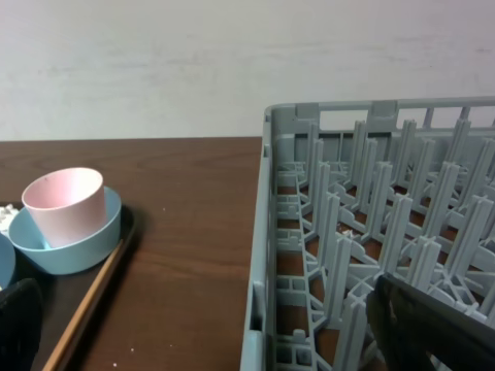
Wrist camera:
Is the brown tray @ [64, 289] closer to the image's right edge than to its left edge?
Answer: no
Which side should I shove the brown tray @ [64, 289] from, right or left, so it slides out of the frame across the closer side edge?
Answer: right
